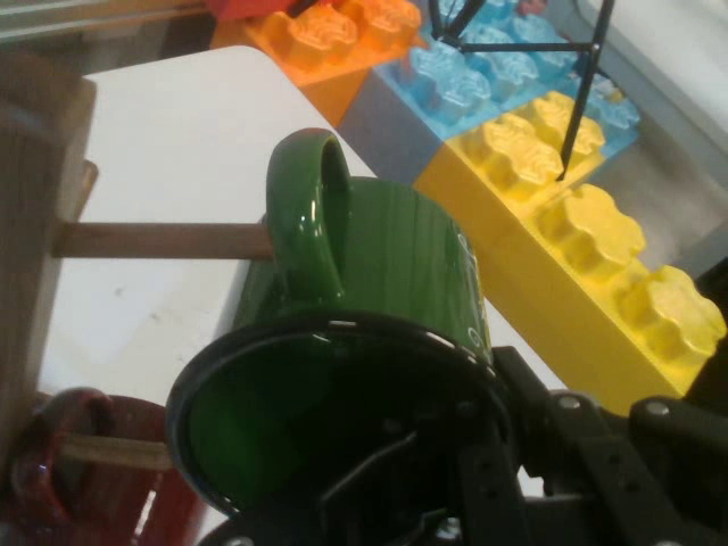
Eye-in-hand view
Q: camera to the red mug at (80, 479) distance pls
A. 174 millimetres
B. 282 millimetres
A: B
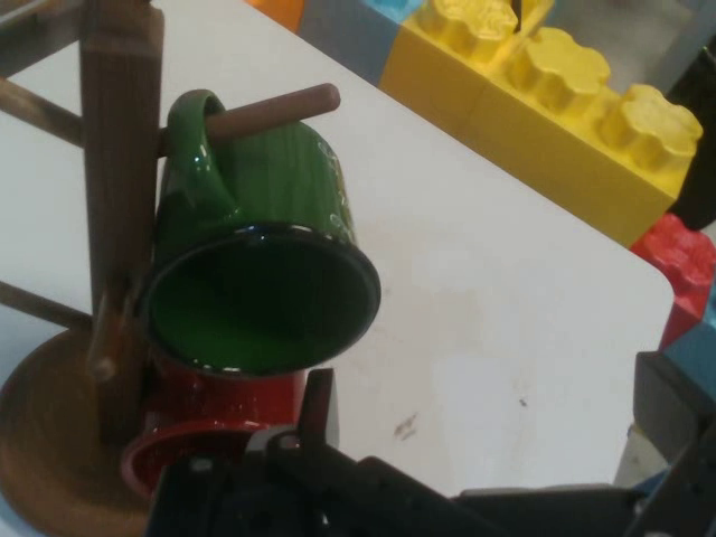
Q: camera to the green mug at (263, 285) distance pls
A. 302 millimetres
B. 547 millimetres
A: A
